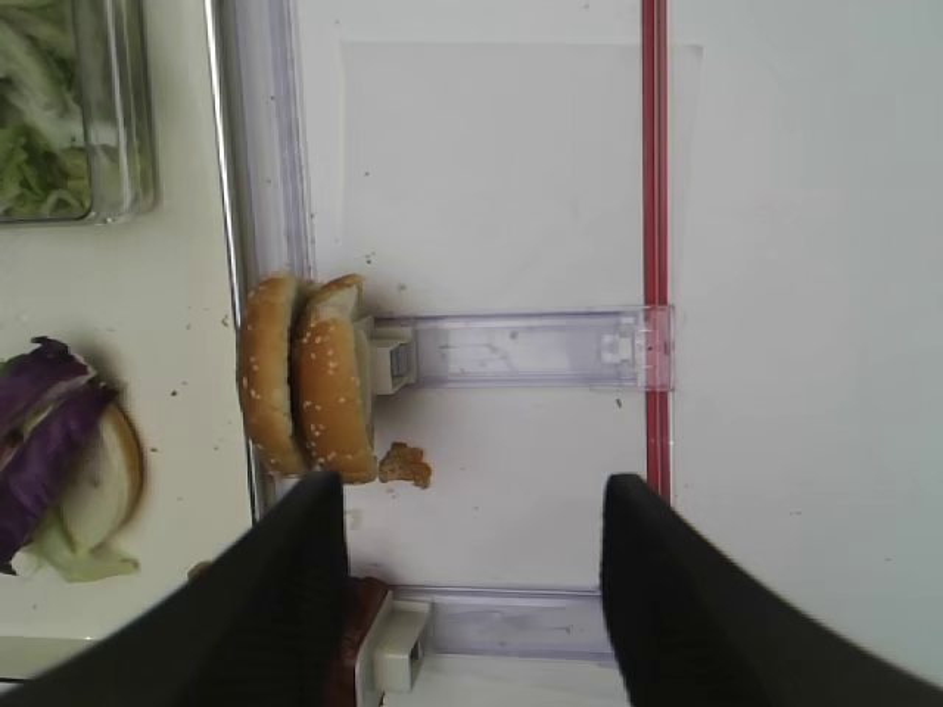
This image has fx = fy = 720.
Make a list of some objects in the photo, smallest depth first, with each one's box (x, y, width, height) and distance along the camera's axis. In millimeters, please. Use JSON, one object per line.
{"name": "sesame burger bun", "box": [293, 275, 84, 208], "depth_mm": 249}
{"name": "sesame burger bun", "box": [237, 274, 75, 202], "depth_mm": 255}
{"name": "white plastic block", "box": [354, 317, 63, 78], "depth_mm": 302}
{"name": "white plastic block", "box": [373, 601, 57, 93], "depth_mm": 312}
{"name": "clear plastic rail", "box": [377, 306, 295, 84], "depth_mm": 321}
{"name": "clear lettuce container", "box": [0, 0, 155, 225], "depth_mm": 322}
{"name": "green lettuce", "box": [0, 0, 91, 219], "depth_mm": 325}
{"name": "purple cabbage leaf", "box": [0, 381, 116, 193], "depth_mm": 325}
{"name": "purple cabbage leaf", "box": [0, 337, 94, 102], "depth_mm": 327}
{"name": "brown food crumb", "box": [379, 442, 53, 47], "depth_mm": 344}
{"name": "green lettuce", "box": [24, 508, 115, 75], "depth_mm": 351}

